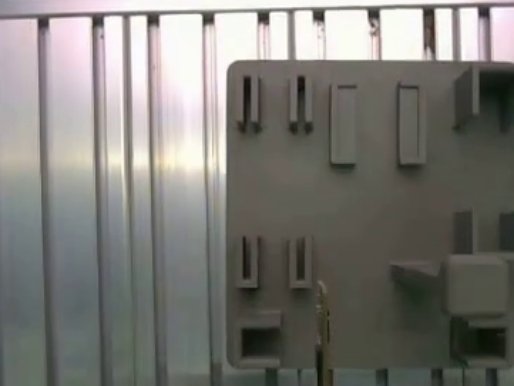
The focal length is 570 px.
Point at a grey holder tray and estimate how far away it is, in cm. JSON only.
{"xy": [372, 178], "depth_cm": 39.7}
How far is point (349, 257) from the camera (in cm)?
39.9
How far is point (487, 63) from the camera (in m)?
0.36
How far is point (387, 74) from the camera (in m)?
0.40
